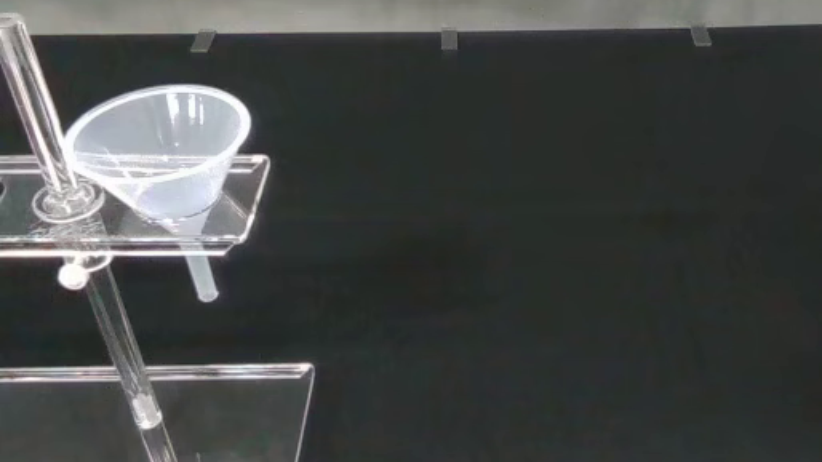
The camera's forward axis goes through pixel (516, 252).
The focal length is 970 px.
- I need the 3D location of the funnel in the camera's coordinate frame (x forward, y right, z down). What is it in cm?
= 51.6, -18.6, -5.3
